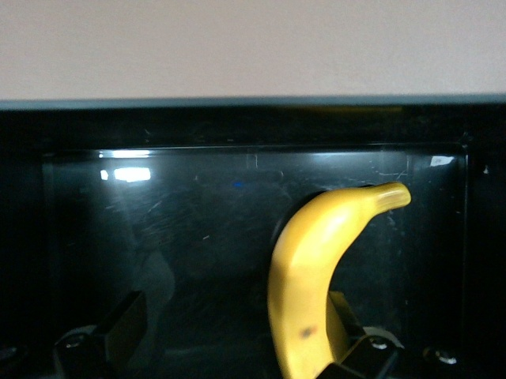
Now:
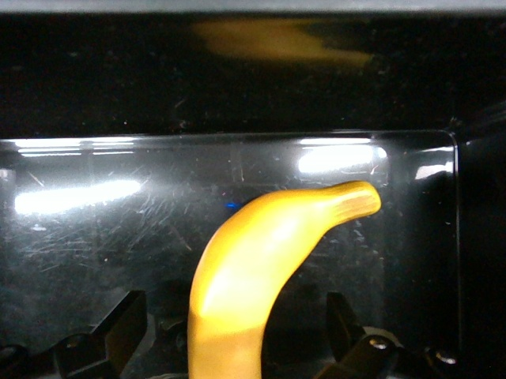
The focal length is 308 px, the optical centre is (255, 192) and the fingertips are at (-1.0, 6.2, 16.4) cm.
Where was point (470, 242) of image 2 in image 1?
[476, 233]
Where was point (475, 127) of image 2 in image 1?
[486, 142]
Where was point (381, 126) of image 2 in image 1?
[396, 140]
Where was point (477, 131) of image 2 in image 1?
[488, 146]
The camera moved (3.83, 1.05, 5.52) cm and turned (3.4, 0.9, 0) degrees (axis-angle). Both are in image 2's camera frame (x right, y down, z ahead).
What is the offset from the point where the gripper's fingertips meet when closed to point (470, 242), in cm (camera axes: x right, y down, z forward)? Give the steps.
In image 1: (476, 233)
Lens distortion: small
With the camera's turn undone = (476, 233) rotated by (-3.4, -0.9, 0) degrees = (471, 251)
Parallax in y = 251 - 242 = 9 px, too small to triangulate
Depth by eye ≈ 15.7 cm
Right of the camera = (x - centre x) * depth / focal length = (470 - 255) * 15.7 / 308 = 11.0 cm
Down from the camera = (y - centre y) * depth / focal length = (242 - 192) * 15.7 / 308 = 2.5 cm
Offset = (right, down, depth) - fingertips = (11.0, 2.5, 15.7) - (-1.0, 6.2, 16.4) = (12.0, -3.7, -0.7) cm
Between the fingers? no
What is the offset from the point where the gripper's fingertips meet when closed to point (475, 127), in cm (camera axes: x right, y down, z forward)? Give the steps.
In image 1: (486, 142)
Lens distortion: small
With the camera's turn undone = (486, 142) rotated by (-3.4, -0.9, 0) degrees = (477, 161)
Parallax in y = 161 - 127 = 34 px
Pixels from centre = 161 - 192 = -31 px
Depth = (focal length * move down - pixels from centre * move ahead) / parallax = (308 * 1.05 - (-31) * 5.52) / 34 = (323.4 - (-171.12)) / 34 = 494.52 / 34 = 14.5 cm
Right of the camera = (x - centre x) * depth / focal length = (475 - 255) * 14.5 / 308 = 10.4 cm
Down from the camera = (y - centre y) * depth / focal length = (127 - 192) * 14.5 / 308 = -3.1 cm
Offset = (right, down, depth) - fingertips = (10.4, -3.1, 14.5) - (-1.0, 6.2, 16.4) = (11.4, -9.3, -1.9) cm
Between the fingers? no
